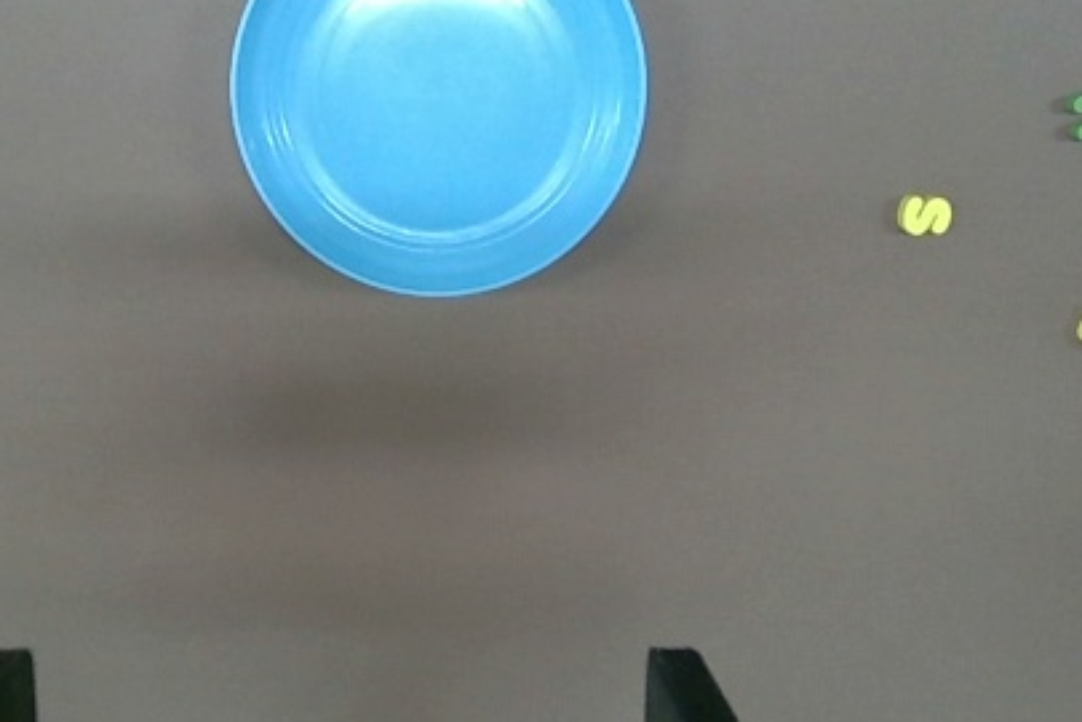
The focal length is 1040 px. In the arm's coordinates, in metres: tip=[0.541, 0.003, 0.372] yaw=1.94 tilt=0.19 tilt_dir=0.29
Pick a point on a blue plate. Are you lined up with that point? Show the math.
Blue plate: at (439, 73)
Where the gripper would land: (398, 196)
Offset right in the picture ≈ 0.021 m
Offset up in the picture ≈ 0.060 m
Picture right, in the arm's axes = (cos(yaw), sin(yaw)) = (cos(1.94), sin(1.94)) = (-0.361, 0.933)
Picture up, in the arm's axes = (-sin(yaw), cos(yaw)) = (-0.933, -0.361)
Move = offset right × picture right + offset up × picture up = 0.021 × (-0.361, 0.933) + 0.060 × (-0.933, -0.361) = (-0.064, -0.002) m
New position = tip + move = (0.541, 0.003) + (-0.064, -0.002) = (0.477, 0.001) m
Distance to move = √((-0.064)² + (-0.002)²) = 0.064 m
Lined up (within 0.02 m)? 0.064 ≥ 0.02, so no
